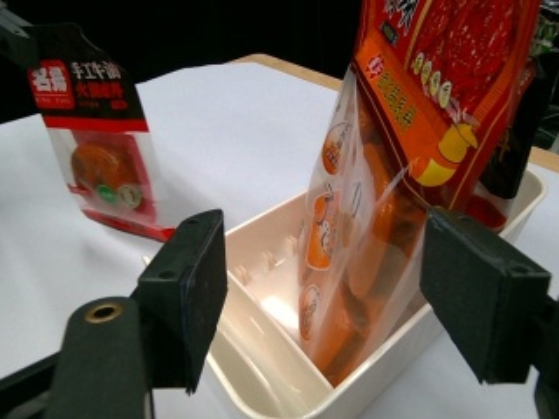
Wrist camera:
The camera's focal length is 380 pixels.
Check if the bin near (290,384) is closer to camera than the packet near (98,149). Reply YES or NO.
YES

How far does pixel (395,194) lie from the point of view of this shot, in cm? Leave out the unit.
14.0

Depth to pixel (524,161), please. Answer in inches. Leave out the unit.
7.6

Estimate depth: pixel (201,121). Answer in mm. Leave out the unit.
528

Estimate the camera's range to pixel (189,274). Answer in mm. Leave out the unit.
67

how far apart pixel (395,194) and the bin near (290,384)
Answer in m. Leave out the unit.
0.141

